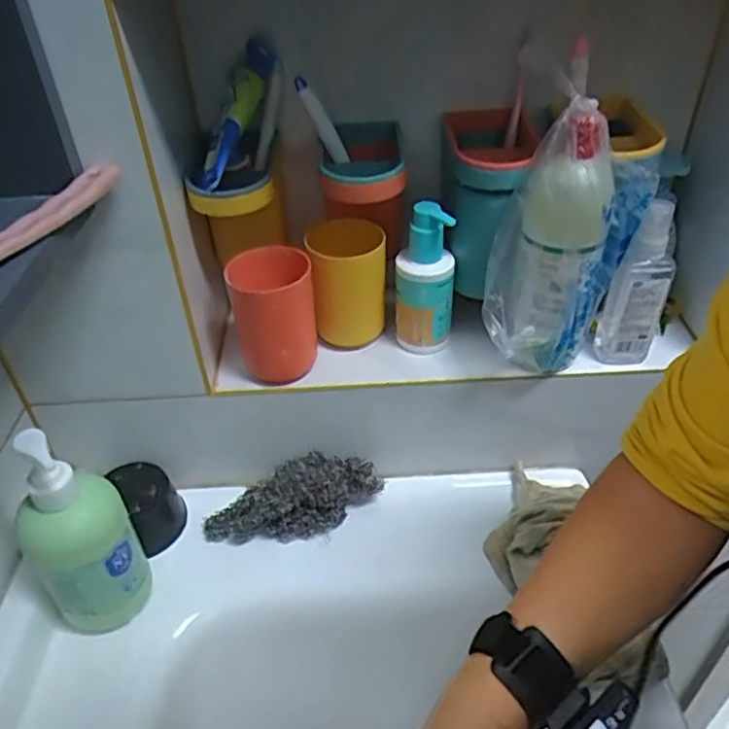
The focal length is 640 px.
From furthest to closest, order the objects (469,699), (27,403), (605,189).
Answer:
1. (27,403)
2. (605,189)
3. (469,699)

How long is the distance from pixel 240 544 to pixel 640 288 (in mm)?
398

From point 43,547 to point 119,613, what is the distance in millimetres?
94

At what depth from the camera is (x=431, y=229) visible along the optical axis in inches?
19.92

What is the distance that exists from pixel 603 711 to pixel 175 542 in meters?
0.369

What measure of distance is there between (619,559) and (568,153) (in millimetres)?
269

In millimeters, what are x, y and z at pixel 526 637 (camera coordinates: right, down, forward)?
(89, 150, 350)

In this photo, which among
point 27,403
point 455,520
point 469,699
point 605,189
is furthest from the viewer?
point 455,520

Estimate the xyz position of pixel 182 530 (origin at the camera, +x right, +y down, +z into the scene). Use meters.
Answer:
(-0.164, 0.149, 0.573)

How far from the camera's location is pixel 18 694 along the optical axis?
45.6cm

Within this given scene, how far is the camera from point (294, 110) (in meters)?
0.543

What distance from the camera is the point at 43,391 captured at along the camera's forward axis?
0.522 metres

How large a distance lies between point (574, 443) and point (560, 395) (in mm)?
60

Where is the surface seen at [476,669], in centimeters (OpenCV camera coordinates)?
(6.2, 16.8, 35.0)

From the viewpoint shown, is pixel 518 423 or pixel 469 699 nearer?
pixel 469 699

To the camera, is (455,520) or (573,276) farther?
(455,520)

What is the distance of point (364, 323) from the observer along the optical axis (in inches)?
22.54

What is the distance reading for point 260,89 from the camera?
509mm

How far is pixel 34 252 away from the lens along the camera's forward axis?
354mm

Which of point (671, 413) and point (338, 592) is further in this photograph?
point (338, 592)

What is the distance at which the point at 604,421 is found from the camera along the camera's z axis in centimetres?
59.7

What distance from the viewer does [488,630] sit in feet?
1.186

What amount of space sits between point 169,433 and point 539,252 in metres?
0.354
